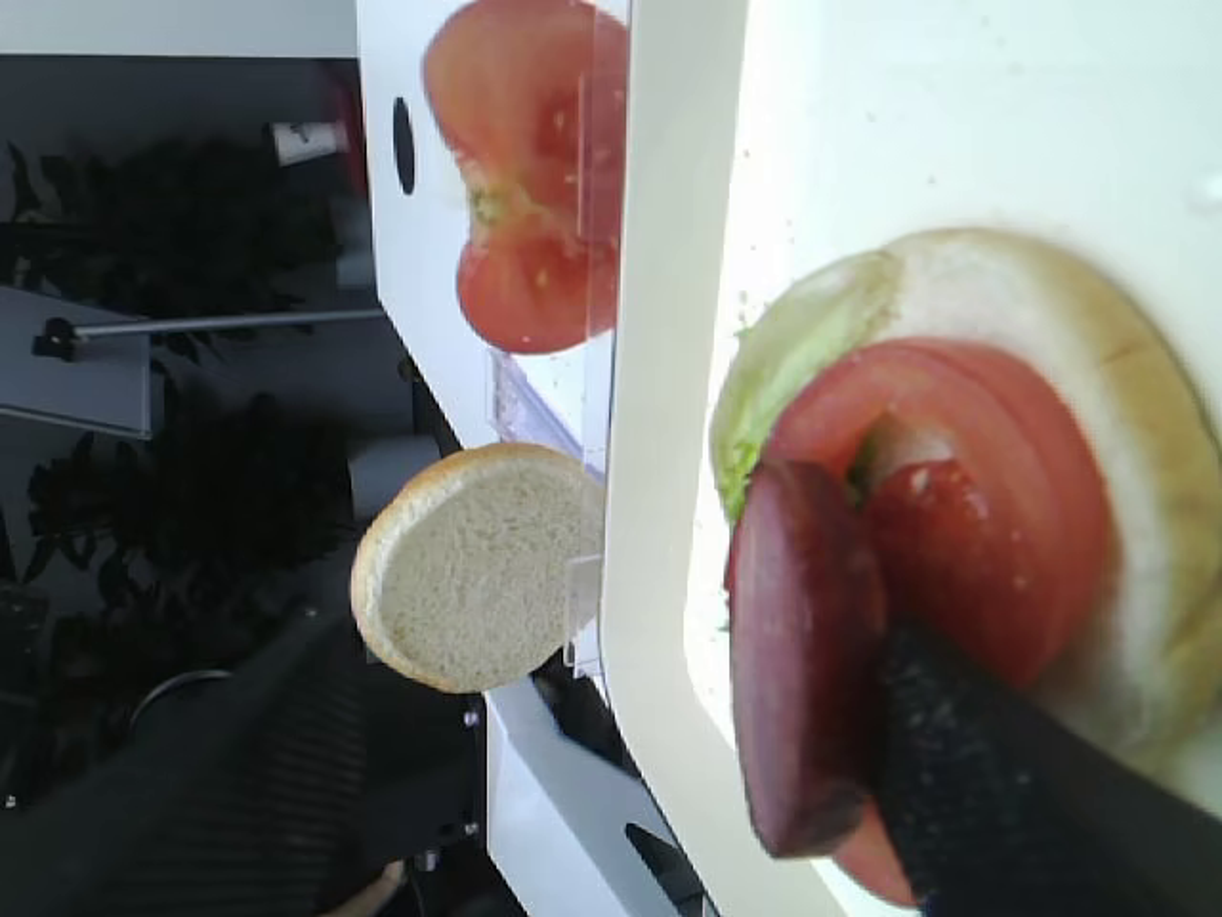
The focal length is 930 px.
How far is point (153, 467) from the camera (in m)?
3.436
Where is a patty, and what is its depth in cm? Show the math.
Pixel: (800, 667)
Endpoints: (807, 463), (807, 856)
Size in pixels = 856 - 463 = 393 px
Real size: about 5.3 cm
Distance from the camera = focal length * real size / size in pixels = 930 * 5.3 / 393 = 12.5 cm
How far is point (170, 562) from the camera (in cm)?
349.9
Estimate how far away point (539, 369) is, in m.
0.389
